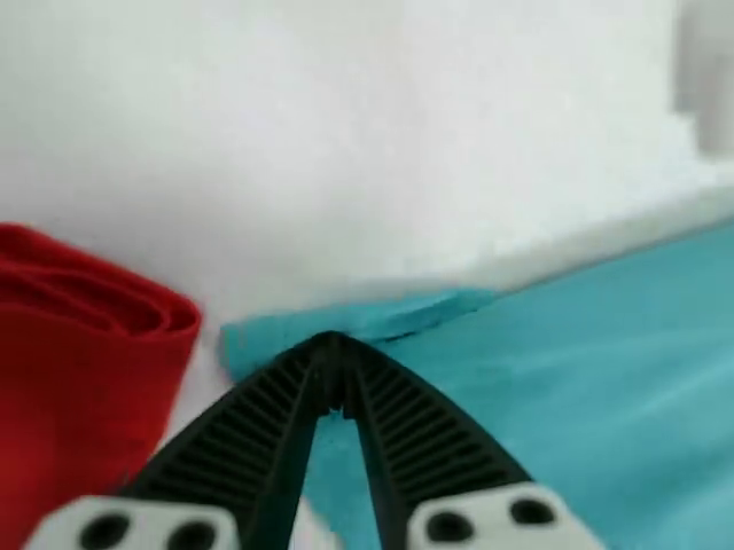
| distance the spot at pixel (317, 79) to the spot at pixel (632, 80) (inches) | 2.6 |
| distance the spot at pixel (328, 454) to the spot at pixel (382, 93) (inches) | 3.6 |
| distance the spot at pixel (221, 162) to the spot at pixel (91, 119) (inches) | 1.0 |
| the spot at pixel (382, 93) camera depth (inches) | 4.3 |
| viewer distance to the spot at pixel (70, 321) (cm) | 11.9 |
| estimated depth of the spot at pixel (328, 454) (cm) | 13.7 |
